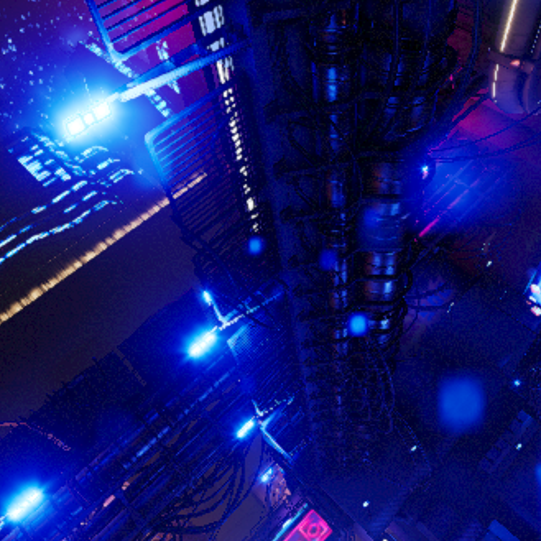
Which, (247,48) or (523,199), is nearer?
(247,48)

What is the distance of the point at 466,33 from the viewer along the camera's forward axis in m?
20.3

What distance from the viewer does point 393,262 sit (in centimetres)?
1495

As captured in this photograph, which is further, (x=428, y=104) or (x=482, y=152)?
(x=482, y=152)

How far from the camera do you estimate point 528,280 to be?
37601 millimetres

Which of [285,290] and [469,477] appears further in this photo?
[469,477]

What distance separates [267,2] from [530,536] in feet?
116

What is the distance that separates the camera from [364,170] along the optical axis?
12.4 m

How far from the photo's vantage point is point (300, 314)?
16.5 meters

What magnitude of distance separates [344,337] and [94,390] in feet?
39.1

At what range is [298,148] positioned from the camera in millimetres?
11132

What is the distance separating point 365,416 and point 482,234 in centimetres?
2030

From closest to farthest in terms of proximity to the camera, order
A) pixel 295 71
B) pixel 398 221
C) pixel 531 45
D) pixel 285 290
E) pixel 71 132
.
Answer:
pixel 71 132 → pixel 295 71 → pixel 398 221 → pixel 285 290 → pixel 531 45

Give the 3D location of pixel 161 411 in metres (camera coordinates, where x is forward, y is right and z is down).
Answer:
(25.65, -5.19, 6.86)

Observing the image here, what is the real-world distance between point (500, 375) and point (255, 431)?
20.3 metres

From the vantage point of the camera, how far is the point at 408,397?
110 ft

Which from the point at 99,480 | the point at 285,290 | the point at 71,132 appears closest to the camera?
the point at 71,132

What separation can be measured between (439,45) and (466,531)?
31.1 metres

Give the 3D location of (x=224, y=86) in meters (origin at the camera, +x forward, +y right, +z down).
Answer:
(9.39, -0.79, -3.24)

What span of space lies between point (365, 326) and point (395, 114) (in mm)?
9199

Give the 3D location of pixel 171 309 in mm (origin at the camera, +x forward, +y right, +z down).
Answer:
(23946, -4386, 1796)

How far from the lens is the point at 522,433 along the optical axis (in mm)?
33915

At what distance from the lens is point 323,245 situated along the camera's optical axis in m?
14.3
